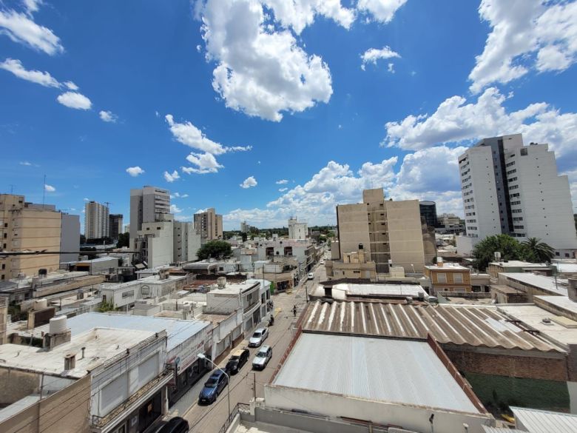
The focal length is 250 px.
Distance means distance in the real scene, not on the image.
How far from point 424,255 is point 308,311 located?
35.3 m

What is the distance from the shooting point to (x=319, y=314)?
16.2m

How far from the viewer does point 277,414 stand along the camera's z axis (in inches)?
331

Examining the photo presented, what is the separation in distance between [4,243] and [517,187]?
114 meters

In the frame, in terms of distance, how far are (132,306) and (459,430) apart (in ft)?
105

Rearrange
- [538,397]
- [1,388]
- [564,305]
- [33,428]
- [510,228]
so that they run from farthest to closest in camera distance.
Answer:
1. [510,228]
2. [564,305]
3. [538,397]
4. [1,388]
5. [33,428]

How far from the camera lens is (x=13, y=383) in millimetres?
10445

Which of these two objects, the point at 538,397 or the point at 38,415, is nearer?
the point at 38,415

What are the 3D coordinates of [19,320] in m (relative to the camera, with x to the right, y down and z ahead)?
(-23.98, 9.30, 22.31)

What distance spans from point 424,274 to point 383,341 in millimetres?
29882

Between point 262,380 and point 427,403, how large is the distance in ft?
43.0

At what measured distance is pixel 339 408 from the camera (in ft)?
26.2

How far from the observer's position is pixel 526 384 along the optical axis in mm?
12641

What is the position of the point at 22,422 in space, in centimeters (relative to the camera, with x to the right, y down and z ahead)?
(-886, 685, 834)

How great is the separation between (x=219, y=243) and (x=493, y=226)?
7392 cm

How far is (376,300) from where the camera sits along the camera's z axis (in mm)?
19500

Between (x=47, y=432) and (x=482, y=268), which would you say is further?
(x=482, y=268)

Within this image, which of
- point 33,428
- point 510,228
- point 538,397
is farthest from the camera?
point 510,228

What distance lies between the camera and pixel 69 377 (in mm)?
10211

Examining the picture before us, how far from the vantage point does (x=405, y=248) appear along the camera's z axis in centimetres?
4322

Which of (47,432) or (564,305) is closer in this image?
(47,432)

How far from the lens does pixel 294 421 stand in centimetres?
820

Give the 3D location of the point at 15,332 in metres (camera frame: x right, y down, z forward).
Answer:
(-17.32, 7.38, 15.90)
